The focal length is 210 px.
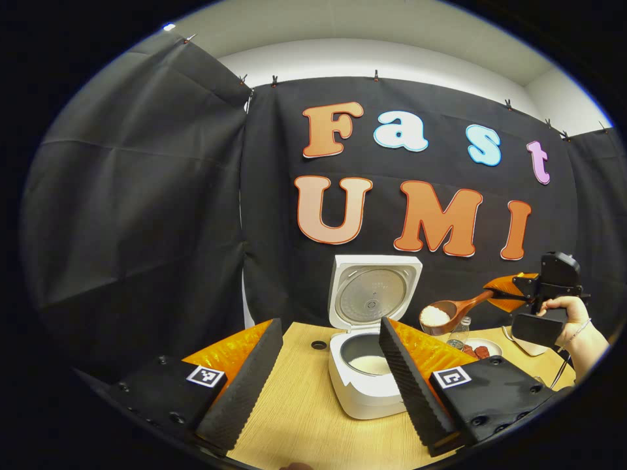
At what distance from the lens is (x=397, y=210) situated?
770 mm

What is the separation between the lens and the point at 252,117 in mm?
937

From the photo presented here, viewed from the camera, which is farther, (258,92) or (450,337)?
(258,92)

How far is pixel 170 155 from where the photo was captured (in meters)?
0.561

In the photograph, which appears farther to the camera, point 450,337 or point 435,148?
point 435,148

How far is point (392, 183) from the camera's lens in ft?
2.521

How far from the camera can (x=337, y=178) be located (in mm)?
841

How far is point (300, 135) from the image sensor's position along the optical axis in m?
0.874

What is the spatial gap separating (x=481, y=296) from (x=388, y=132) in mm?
792

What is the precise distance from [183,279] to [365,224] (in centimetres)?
75.4

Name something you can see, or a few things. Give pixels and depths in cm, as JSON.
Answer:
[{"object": "heaped wooden spoon", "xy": [454, 311], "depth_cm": 26.4}, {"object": "rice cooker", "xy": [370, 386], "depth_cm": 25.9}]

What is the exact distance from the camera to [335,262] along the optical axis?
0.460m

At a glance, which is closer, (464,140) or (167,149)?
(167,149)

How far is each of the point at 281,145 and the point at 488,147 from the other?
992 mm

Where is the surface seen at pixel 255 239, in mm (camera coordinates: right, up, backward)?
(-282, -27, -990)

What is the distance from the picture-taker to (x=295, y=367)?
531 millimetres

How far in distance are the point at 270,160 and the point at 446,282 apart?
3.327 ft

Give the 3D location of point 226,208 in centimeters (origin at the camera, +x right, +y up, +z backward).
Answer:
(-40.4, 13.9, -90.8)
